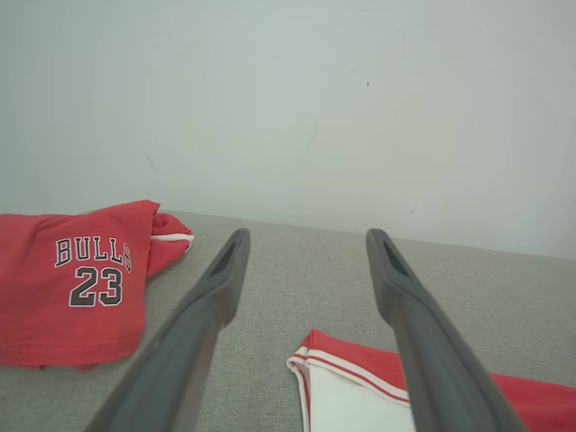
Distance, the surface at column 404, row 320 to the surface at column 251, row 95, in cm? Roughly is fine. -> 55 centimeters
which one closer to camera, the jersey seen at column 341, row 354 or the surface at column 167, row 90? -> the jersey seen at column 341, row 354
Which one is closer up, the surface at column 340, row 47 or the surface at column 248, row 158? -> the surface at column 340, row 47
Guess how far the surface at column 251, row 95 is from the lens. Give it in cm. Roughly is fine. -> 55 centimeters
Which would the camera see as farther away: the surface at column 152, row 261 or the surface at column 404, row 320? -> the surface at column 152, row 261
Let me know the depth of the surface at column 401, row 25. Give it in cm. Roughly is fine. -> 49 centimeters
